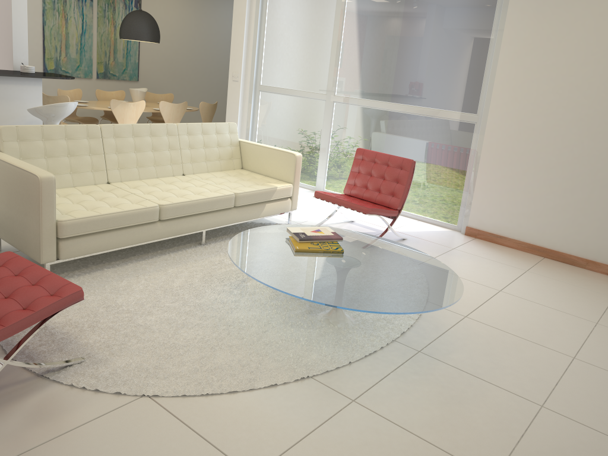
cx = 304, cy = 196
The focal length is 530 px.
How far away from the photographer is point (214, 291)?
3588mm

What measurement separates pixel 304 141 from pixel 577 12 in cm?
346

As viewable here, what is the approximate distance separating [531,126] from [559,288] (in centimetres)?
163

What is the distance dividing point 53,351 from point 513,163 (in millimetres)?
4387

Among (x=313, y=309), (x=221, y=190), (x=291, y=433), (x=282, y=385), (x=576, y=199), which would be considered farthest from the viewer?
(x=576, y=199)

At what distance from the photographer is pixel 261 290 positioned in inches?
145

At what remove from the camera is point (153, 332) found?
299 centimetres

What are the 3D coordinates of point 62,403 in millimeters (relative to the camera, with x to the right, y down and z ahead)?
(-1071, 916, 2332)

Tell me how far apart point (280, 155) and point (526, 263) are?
256 cm

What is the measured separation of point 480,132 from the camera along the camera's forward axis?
5431 mm

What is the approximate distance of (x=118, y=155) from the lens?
450cm

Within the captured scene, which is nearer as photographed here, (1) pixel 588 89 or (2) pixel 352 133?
(1) pixel 588 89

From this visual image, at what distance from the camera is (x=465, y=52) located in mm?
5492

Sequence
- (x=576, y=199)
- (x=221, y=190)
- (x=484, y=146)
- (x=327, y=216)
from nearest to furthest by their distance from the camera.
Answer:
(x=221, y=190)
(x=576, y=199)
(x=484, y=146)
(x=327, y=216)

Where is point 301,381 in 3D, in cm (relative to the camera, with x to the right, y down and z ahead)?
(-1, 94, 269)

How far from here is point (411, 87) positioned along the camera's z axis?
5924 mm

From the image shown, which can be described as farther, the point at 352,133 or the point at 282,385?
the point at 352,133

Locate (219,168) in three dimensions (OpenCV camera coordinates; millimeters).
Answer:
(-863, -292, 5361)

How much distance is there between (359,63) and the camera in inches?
249

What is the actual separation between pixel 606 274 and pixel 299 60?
4.30 meters

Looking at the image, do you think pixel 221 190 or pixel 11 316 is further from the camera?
pixel 221 190

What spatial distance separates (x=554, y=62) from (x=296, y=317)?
3497 mm

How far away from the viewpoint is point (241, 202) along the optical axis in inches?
183
